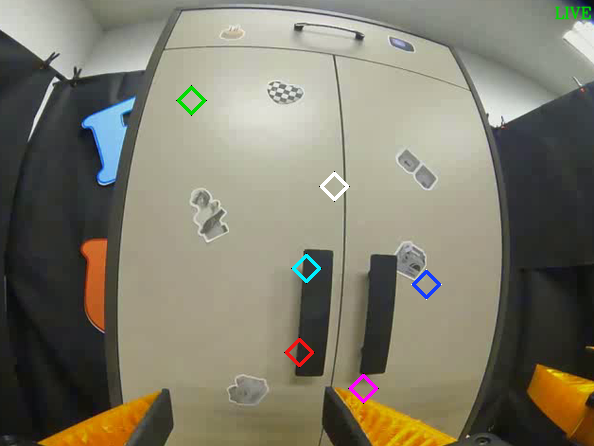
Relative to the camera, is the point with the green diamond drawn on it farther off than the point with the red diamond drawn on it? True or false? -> True.
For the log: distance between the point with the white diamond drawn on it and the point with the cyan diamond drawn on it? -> 4.5 in.
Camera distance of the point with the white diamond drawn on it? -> 13.0 in.
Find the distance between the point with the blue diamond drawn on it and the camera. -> 13.0 in.
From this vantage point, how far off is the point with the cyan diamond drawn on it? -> 10.9 in.
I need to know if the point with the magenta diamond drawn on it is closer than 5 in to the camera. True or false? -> False.
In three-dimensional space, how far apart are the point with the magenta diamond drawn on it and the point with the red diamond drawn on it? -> 4.3 in.
